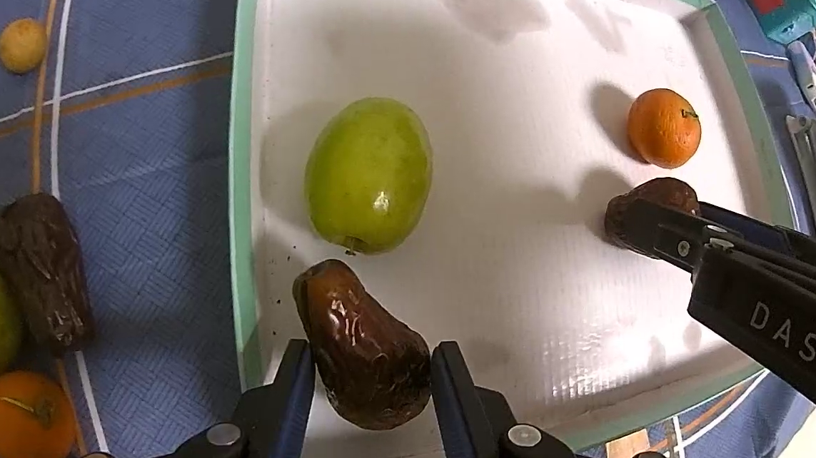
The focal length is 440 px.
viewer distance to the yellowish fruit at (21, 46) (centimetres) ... 13.2
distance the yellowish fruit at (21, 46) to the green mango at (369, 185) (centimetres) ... 16.4
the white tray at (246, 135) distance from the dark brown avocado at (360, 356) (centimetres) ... 7.5
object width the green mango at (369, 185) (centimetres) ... 3.7
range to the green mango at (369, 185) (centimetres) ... 12.0
